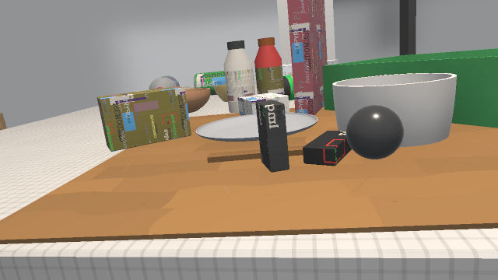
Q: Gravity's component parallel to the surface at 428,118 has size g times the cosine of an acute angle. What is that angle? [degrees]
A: 5
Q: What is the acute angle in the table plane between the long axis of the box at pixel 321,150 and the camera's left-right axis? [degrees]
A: 58
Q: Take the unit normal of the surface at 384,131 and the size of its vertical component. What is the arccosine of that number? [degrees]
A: 76
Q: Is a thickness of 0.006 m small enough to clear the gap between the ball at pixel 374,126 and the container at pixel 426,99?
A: Yes
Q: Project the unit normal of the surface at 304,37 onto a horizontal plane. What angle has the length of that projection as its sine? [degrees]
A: 90
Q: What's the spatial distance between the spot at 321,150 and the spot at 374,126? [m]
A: 0.043
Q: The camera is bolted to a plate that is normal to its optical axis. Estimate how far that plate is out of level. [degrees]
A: 77
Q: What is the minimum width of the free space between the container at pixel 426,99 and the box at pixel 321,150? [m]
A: 0.005
